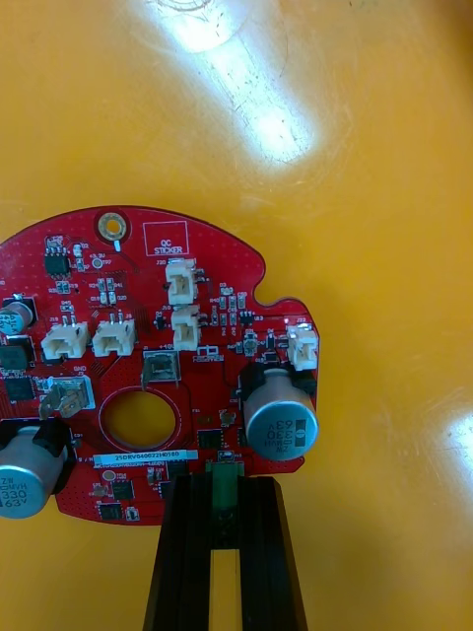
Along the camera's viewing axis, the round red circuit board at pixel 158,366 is 9.4 centimeters out.
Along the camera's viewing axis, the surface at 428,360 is 10.6 centimeters out.
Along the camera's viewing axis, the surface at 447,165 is 9.7 centimeters out.
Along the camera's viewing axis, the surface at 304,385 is 9.0 centimeters out.
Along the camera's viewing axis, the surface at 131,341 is 8.9 centimeters out.
